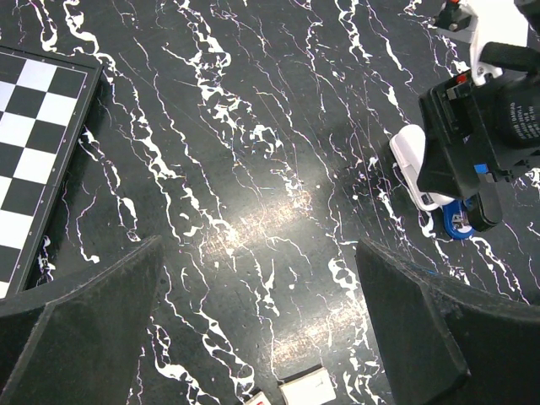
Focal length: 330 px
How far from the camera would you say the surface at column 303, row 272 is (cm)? I'd say 39.0 cm.
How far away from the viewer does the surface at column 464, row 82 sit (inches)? 10.3 in, roughly.
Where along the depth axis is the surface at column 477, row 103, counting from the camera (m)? Close to 0.258 m.
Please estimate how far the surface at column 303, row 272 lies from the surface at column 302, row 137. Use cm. Best guess: 16.9 cm.
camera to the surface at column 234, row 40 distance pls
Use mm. About 445 mm.
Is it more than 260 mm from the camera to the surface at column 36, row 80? Yep
